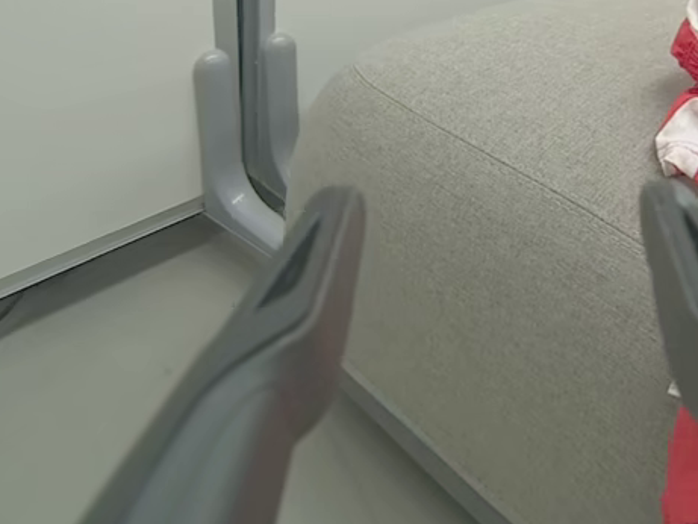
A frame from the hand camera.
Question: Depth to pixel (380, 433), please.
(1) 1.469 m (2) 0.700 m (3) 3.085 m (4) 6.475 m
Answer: 2

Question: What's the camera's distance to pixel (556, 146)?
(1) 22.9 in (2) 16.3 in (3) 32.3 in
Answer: 2

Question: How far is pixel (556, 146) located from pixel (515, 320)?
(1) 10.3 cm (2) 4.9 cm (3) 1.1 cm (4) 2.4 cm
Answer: 1

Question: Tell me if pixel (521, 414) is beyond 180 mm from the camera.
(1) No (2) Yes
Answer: 2

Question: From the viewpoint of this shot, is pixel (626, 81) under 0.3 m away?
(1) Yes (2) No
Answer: 2

